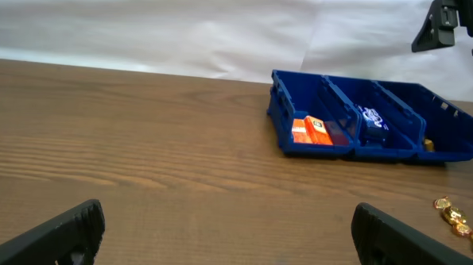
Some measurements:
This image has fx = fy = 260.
To reach the blue three-compartment tray at (398,101), the hand has to go right.
The arm's lateral step to align the jaws with the gold candy at (455,216) is 28.2 cm right.
The depth of the gold candy at (455,216) is 32.2 cm.
The remaining forward travel before the fingers are even with the blue three-compartment tray at (398,101) is 33.1 cm.
